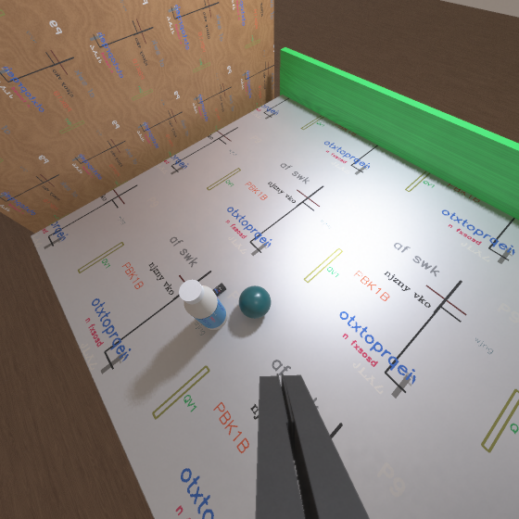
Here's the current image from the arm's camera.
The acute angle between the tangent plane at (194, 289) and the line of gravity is 90°.
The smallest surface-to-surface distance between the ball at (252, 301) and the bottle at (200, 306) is 1.0 in.
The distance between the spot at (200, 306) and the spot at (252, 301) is 3.6 in.
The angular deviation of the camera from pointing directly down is 28°.
